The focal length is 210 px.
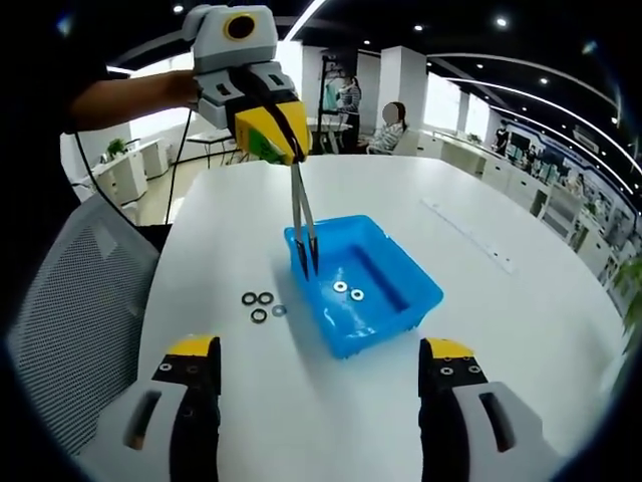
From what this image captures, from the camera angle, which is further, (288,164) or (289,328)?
(289,328)

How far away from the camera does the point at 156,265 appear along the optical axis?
0.911 feet

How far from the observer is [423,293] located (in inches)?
8.08

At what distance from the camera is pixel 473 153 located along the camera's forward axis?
2.312 m

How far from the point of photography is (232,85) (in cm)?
12.0

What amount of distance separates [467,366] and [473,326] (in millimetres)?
154

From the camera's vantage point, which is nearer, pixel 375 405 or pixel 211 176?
pixel 375 405

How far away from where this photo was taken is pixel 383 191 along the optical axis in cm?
52.1

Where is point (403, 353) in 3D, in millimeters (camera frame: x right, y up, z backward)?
(83, -111, -186)

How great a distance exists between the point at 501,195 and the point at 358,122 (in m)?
1.966

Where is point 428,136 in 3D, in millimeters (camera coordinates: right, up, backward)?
(1673, 1727, -2722)

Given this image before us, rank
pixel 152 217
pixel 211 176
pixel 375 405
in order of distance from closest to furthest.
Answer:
pixel 375 405 → pixel 211 176 → pixel 152 217

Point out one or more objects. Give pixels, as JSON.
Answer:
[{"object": "mesh chair", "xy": [81, 321]}, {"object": "tweezers", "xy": [298, 209]}]

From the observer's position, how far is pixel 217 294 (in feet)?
0.777

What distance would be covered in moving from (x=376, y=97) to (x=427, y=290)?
4.771 metres

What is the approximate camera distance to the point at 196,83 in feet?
0.380

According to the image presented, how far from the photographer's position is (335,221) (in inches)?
11.35

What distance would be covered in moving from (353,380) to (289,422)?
71 mm
